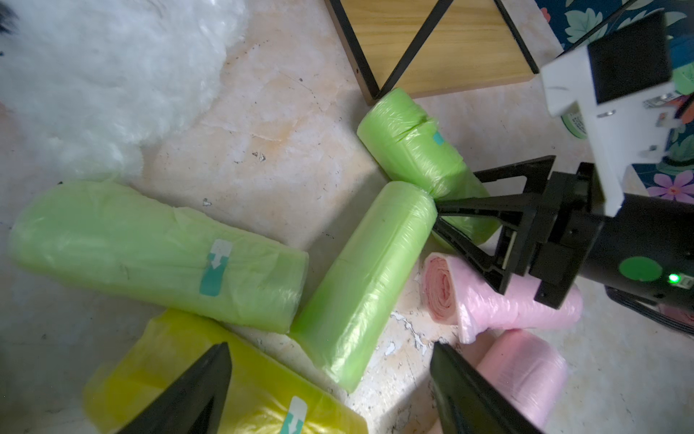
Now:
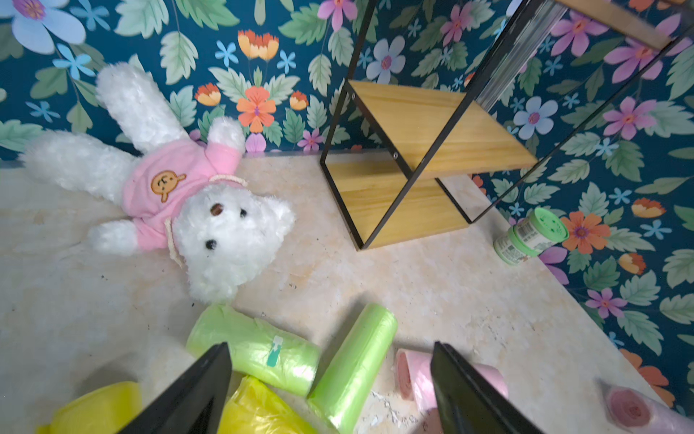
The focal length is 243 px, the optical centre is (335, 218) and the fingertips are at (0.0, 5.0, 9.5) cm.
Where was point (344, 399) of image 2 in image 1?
[349, 337]
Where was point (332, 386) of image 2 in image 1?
[327, 317]
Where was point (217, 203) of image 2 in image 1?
out of view
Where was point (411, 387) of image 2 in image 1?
[452, 307]
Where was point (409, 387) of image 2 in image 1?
[447, 306]
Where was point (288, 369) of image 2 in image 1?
[245, 295]
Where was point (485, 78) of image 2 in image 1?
out of view
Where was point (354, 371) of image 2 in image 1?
[366, 292]
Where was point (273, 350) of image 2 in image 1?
[212, 266]
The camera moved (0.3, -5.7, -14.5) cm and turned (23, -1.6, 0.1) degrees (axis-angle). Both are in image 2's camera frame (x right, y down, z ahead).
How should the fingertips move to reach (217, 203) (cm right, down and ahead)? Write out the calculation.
Same point in image 1: out of view, so can't triangulate
Depth by eye: about 26.5 cm
Right of the camera = (x - centre x) * depth / focal length = (217 - 335) * 26.5 / 243 = -12.9 cm
Down from the camera = (y - centre y) * depth / focal length = (203 - 218) * 26.5 / 243 = -1.6 cm
Offset = (right, down, depth) - fingertips = (-12.9, -1.6, 26.5) - (0.0, 5.0, 9.5) = (-12.9, -6.6, 17.0) cm
Between the fingers? no
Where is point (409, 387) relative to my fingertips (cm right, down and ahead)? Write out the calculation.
Same point in image 1: (447, 306)
Lens distortion: small
Corrected for the turn = (447, 306) rotated by (-23, 1.6, -0.1) degrees = (489, 447)
Parallax in x = 489 - 409 = 80 px
Pixels from centre = 489 - 335 = 154 px
Depth = (focal length * move right - pixels from centre * move ahead) / parallax = (243 * 0.3 - 154 * (-14.5)) / 80 = (72.9 - (-2233)) / 80 = 2305.9 / 80 = 28.8 cm
Right of the camera: about 8.8 cm
Down from the camera: about 18.8 cm
Offset = (right, down, depth) - fingertips = (8.8, 18.8, 28.8) - (0.0, 5.0, 9.5) = (8.8, 13.8, 19.3) cm
Between the fingers? no
